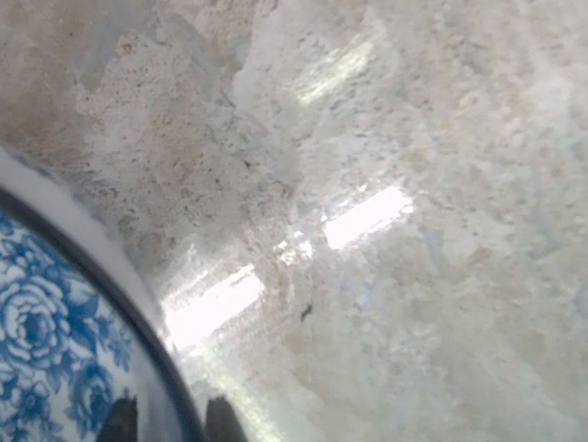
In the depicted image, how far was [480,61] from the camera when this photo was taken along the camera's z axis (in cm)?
11.1

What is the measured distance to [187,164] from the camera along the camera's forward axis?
0.109 m

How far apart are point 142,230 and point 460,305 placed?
0.082 meters

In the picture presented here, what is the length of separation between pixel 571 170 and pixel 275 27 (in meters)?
0.074

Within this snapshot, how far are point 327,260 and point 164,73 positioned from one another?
59 millimetres

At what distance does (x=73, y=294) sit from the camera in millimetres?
104

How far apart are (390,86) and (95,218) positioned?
2.91 inches

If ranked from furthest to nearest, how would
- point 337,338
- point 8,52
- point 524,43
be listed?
point 337,338, point 524,43, point 8,52

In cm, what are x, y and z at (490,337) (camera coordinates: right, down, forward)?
(4.7, 2.6, 14.4)

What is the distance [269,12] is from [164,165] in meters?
0.040

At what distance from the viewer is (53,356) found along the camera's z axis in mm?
109

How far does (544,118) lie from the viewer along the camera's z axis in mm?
120

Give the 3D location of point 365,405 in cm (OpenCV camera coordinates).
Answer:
(1.7, 4.6, 14.8)

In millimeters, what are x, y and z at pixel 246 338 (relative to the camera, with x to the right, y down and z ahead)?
(-14, 29, 133)

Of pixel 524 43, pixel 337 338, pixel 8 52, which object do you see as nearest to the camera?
pixel 8 52

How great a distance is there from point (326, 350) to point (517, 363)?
49mm

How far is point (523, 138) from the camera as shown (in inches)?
4.75

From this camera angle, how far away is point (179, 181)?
0.363 ft

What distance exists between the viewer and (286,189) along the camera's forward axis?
11.6 centimetres

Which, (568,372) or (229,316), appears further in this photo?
(568,372)

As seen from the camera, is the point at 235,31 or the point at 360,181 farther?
the point at 360,181

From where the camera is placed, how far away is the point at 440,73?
4.37 inches
